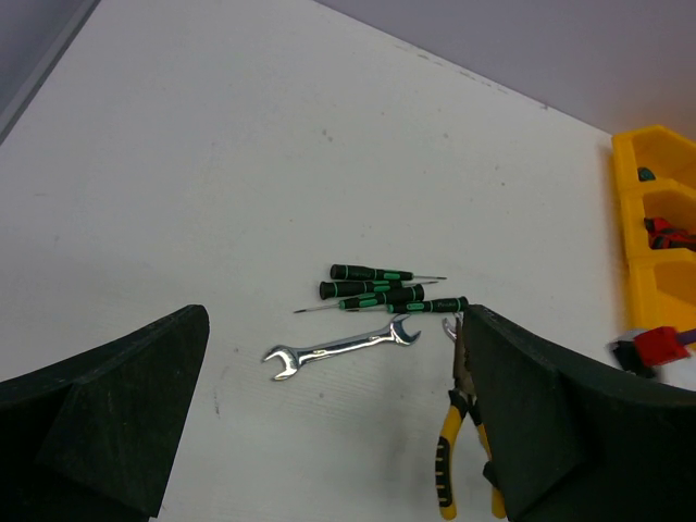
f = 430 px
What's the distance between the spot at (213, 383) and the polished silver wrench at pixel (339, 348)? 12.4 cm
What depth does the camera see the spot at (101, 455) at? 8.8 cm
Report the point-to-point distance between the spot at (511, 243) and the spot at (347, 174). 23.8 cm
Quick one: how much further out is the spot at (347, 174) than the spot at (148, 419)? 41.0 cm
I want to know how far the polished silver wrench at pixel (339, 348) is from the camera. 42.8 cm
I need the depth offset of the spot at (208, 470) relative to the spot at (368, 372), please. -7.9 cm
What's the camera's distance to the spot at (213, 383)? 37.8 cm
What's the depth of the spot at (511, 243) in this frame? 56.6 cm
